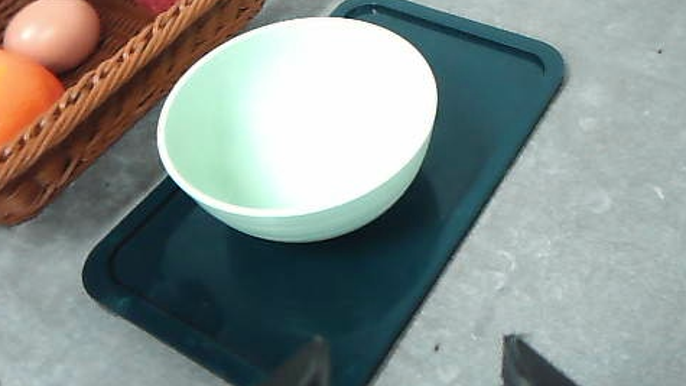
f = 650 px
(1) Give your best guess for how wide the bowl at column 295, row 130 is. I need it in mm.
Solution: ~129 millimeters
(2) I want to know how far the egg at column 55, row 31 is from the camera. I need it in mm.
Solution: ~390 millimeters
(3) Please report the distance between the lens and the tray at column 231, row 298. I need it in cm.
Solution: ~32.1 centimeters
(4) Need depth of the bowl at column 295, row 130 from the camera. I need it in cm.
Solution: ~36.7 centimeters
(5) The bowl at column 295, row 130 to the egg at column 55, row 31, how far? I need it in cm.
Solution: ~16.0 centimeters
